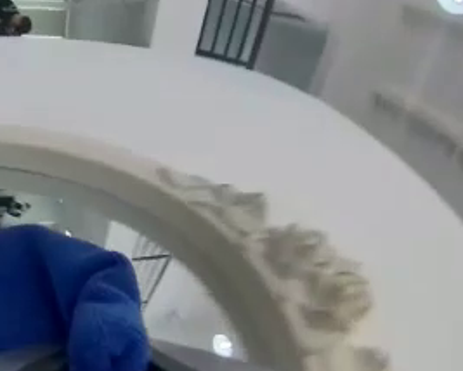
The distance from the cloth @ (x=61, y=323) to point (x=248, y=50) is 133 inches.
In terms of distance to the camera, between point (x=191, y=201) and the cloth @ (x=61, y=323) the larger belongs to point (x=191, y=201).
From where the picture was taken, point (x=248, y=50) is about 120 inches away.
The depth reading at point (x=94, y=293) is 3 inches.
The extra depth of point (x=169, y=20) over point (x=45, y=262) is 81 inches.
